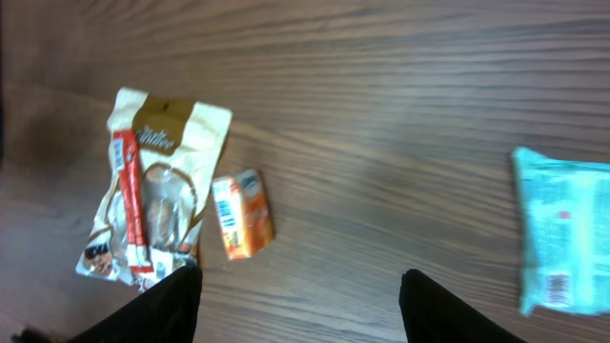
lateral correction for the black-striped barcode at 558,281: right
lateral correction for the teal packet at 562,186: right
the black-striped barcode at 558,281 depth along approach from the jaw tips (centimeters): 9.8
